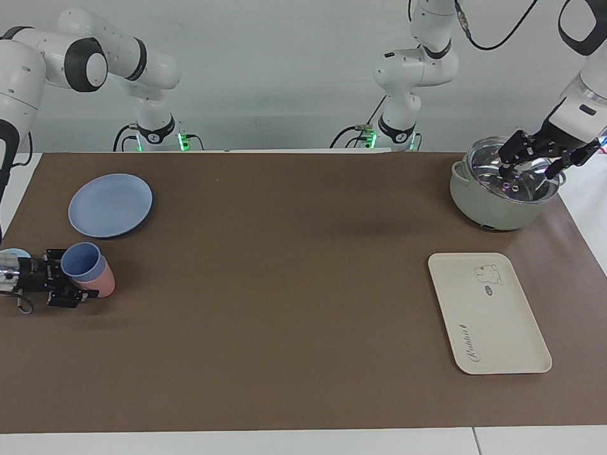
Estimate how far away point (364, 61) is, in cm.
167.3
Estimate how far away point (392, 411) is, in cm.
80.7
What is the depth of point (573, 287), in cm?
99.2
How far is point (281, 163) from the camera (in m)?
1.22
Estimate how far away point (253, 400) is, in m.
0.82
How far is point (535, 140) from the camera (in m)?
0.66
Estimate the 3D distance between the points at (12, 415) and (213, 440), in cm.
41.4
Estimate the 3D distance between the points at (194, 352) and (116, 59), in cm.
72.9
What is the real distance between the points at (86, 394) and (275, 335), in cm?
42.0
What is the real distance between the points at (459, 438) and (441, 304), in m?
0.29
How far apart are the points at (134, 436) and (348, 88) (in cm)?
158.2
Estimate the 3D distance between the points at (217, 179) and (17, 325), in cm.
62.6
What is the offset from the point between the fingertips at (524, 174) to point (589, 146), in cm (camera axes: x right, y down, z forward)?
6.1, -3.8, -8.0
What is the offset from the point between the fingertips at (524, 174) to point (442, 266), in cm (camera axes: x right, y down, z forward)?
-4.8, 20.4, 25.8
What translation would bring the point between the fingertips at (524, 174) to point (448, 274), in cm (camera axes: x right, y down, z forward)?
-3.9, 22.2, 24.6
